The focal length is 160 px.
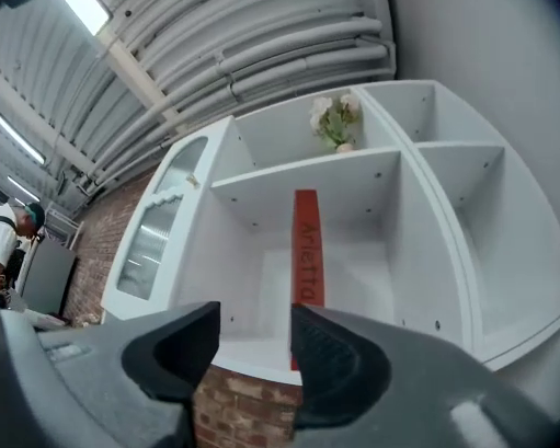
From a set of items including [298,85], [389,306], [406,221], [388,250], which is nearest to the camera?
[406,221]

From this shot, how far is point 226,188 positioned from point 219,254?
15.7 centimetres

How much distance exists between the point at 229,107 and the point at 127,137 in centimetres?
110.4

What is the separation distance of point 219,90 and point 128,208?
1371mm

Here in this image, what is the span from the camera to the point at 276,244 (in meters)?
0.516

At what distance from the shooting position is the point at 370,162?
296mm

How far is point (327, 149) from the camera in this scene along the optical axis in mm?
600

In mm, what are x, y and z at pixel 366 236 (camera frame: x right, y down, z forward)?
(244, 34, 450)

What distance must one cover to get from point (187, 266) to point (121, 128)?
8.167ft

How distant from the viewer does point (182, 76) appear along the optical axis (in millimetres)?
1027

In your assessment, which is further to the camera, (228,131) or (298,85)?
(298,85)

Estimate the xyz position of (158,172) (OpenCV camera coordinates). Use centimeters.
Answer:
(-44.3, -19.1, 49.3)

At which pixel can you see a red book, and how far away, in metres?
(306,252), 0.232 metres

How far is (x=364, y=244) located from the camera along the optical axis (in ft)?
1.450

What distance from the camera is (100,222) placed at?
1.369 metres

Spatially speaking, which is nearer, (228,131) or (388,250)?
(388,250)

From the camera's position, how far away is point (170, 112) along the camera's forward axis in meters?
1.140

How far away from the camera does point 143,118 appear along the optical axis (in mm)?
976
